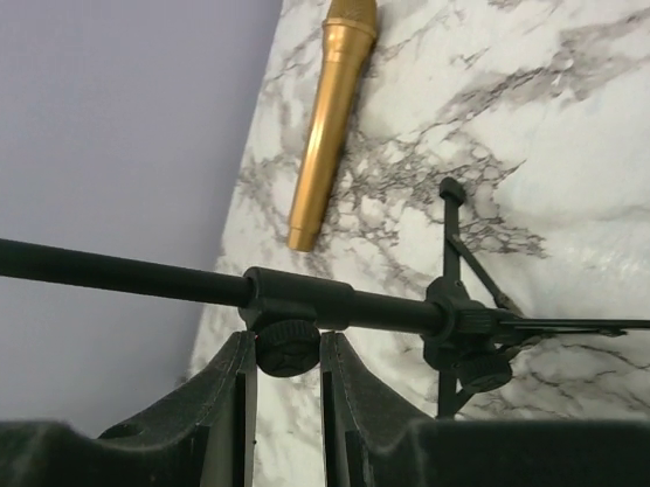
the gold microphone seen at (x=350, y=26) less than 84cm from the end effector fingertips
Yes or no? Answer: yes
